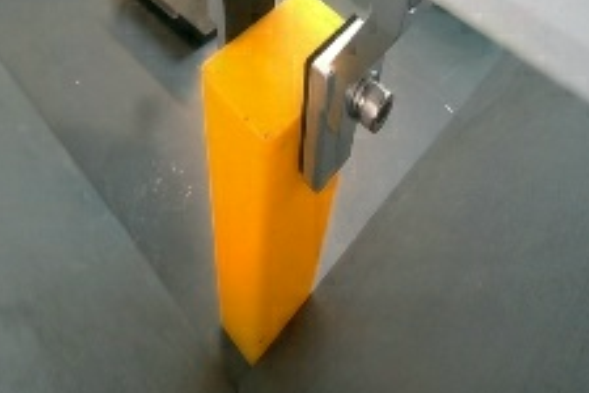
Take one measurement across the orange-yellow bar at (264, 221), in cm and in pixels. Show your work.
Actual size ≈ 14.4 cm
Edge pixels: (261, 355), (271, 14)
Size in pixels = sqrt((271 - 261)^2 + (355 - 14)^2) = 341 px
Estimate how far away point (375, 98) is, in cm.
10.9
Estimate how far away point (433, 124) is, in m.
0.33
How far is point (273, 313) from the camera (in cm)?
20.8
